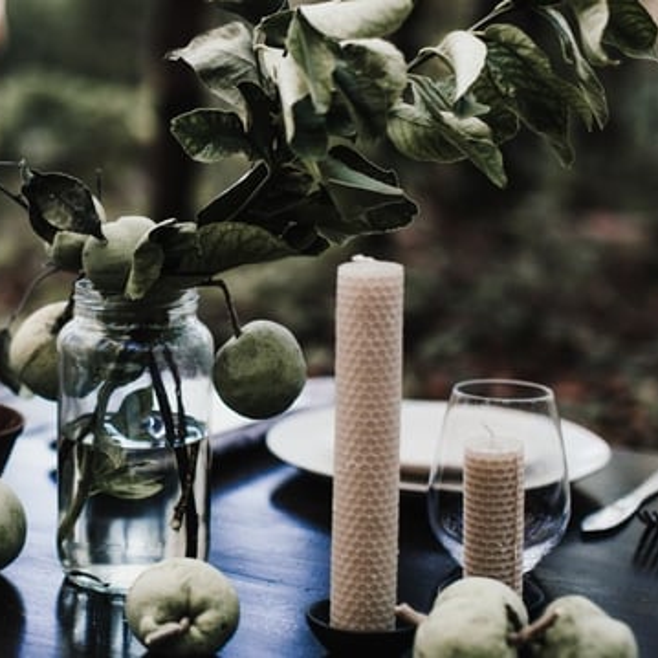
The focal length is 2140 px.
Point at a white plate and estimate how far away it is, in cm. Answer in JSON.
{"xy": [416, 440], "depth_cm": 165.0}
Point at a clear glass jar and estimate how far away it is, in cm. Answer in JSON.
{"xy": [131, 437], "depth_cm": 127.3}
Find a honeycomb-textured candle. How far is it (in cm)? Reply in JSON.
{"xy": [367, 446], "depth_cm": 119.1}
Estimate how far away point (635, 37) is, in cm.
120.6
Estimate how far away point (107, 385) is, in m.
1.273
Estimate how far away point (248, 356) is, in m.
1.260
